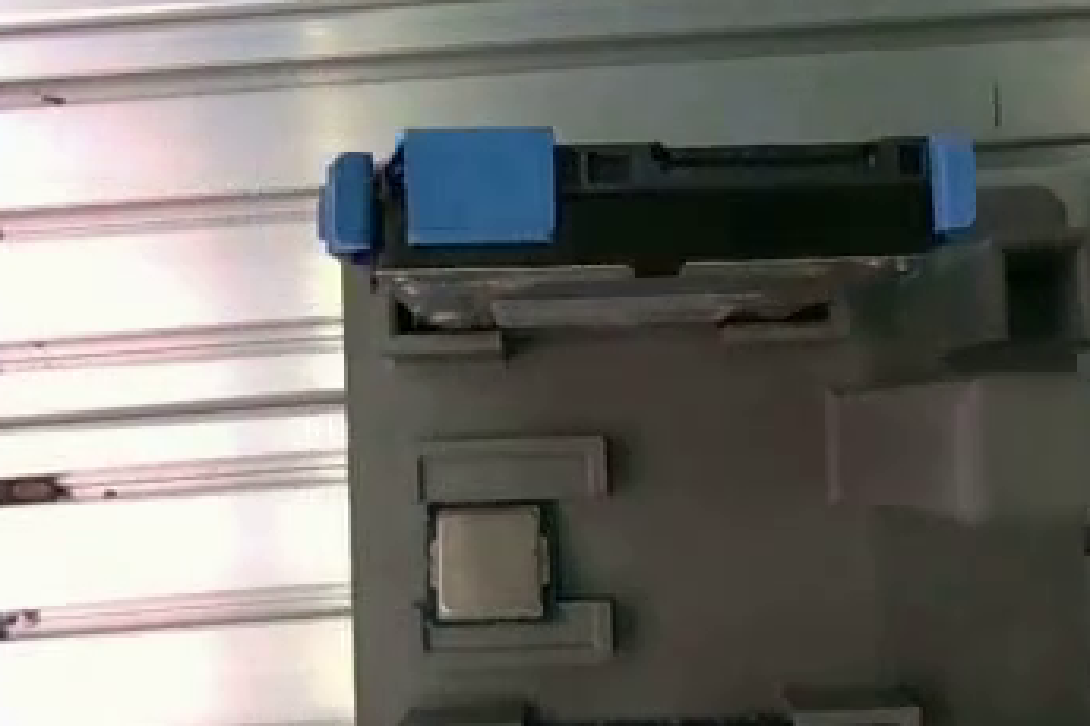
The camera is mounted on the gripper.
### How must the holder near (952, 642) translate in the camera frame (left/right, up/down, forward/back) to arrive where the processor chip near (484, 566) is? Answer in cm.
left by 13.8 centimetres, up by 2.5 centimetres and back by 1.3 centimetres

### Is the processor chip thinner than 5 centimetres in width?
yes

